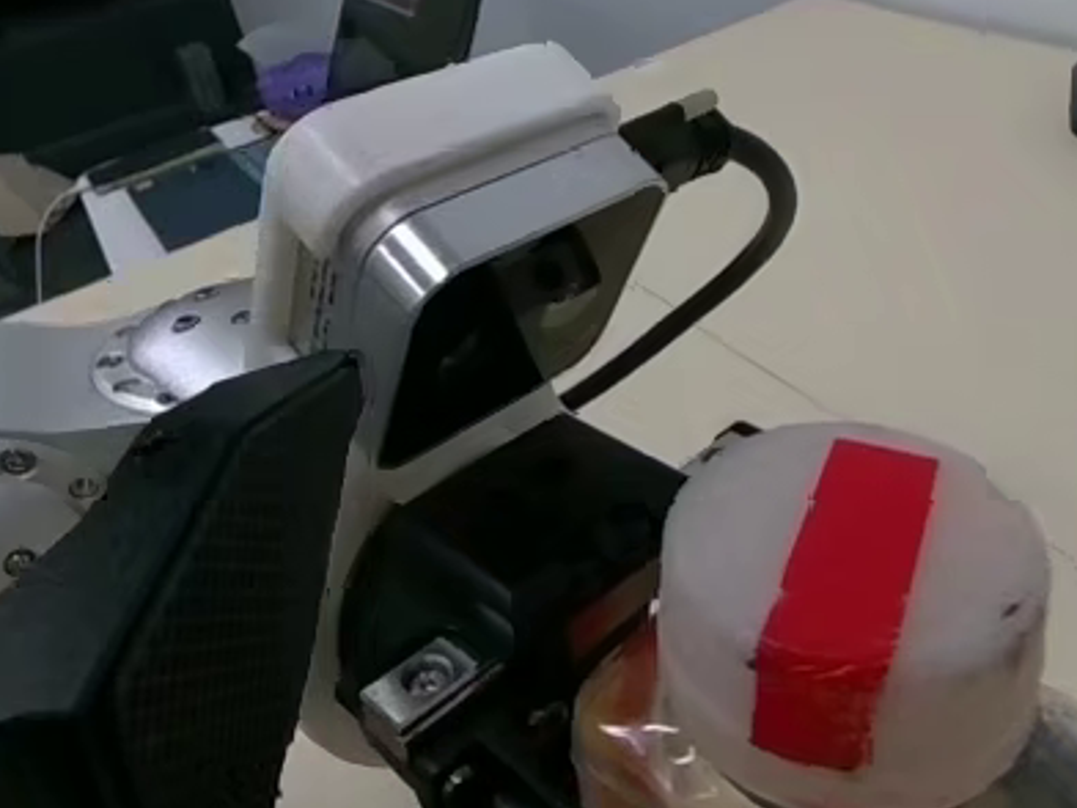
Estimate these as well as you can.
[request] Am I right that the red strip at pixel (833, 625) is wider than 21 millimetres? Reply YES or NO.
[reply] NO.
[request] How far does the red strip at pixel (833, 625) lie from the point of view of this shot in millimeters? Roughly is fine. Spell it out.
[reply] Ninety-two millimetres.
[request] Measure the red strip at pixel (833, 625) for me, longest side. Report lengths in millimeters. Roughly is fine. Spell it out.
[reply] Thirty-one millimetres.
